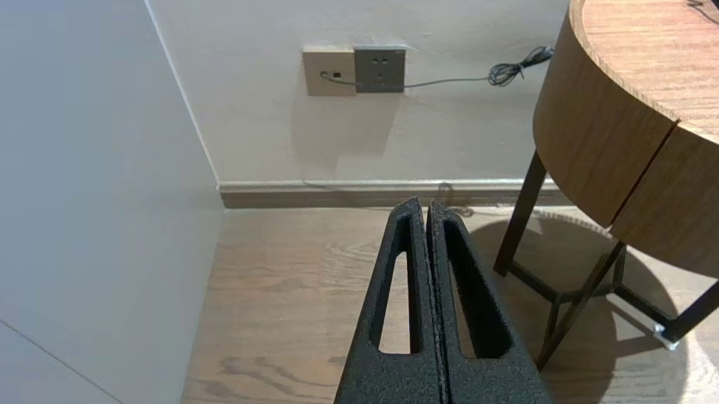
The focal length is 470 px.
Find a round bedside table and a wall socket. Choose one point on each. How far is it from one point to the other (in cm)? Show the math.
Round bedside table: pixel (678, 74), depth: about 44.8 cm
Wall socket: pixel (378, 68), depth: about 81.1 cm
Gap across the image: about 32.5 cm
Depth gap = 81.1 - 44.8 = 36.3 cm
Straight-line distance = sqrt(gap across the image^2 + depth gap^2) = sqrt(32.5^2 + 36.3^2) = 48.7 cm
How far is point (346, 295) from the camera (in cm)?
97.9
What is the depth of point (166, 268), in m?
0.79
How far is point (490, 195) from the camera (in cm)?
109.9
